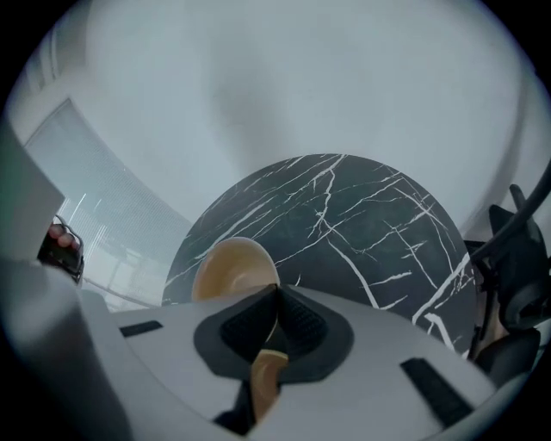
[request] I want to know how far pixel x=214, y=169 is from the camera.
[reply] 69.5cm
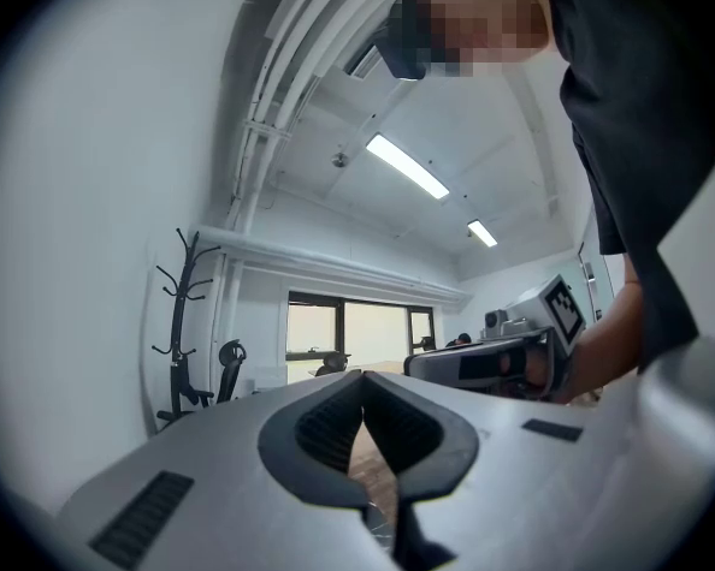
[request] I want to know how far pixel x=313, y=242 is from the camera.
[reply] 245.5cm
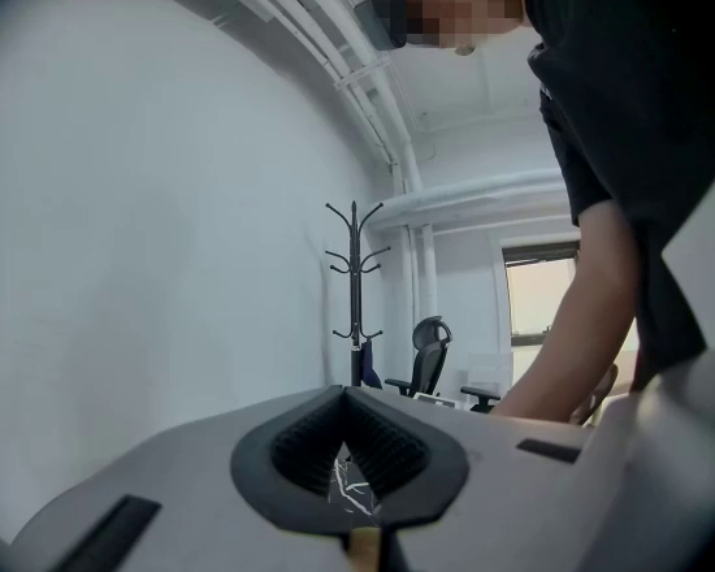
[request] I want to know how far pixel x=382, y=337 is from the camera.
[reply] 192.1cm
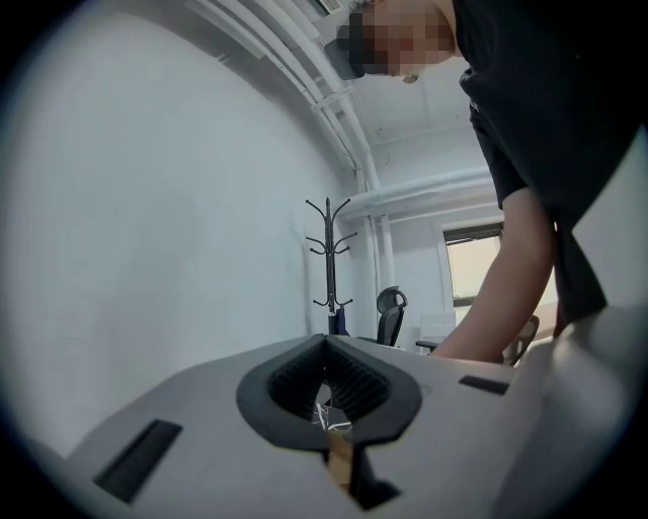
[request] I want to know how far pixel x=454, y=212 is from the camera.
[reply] 147.5cm
